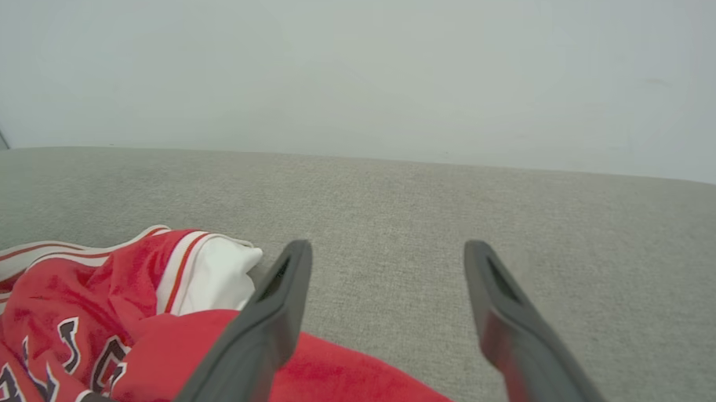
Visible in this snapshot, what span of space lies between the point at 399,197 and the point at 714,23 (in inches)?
18.72

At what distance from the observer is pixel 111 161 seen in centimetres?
50.1

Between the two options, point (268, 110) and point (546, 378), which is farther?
point (268, 110)

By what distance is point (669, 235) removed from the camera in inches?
11.88

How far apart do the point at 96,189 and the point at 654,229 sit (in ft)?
1.798

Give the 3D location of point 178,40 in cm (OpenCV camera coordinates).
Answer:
(-28.4, -25.5, 64.1)

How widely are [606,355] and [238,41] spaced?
0.625 metres

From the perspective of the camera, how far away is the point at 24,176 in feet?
1.552

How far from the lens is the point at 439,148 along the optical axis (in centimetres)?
61.9

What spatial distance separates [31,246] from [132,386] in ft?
0.578

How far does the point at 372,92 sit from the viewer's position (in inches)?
23.77

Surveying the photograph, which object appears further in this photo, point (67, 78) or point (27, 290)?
point (67, 78)

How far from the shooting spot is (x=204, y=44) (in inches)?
24.96

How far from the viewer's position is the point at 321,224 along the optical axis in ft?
1.094

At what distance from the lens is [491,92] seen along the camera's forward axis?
56.2cm

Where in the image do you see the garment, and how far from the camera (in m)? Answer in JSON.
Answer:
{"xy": [38, 360], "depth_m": 0.195}

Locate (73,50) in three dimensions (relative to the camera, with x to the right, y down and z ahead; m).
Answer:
(-0.491, -0.260, 0.695)

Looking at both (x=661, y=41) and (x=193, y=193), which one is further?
(x=661, y=41)
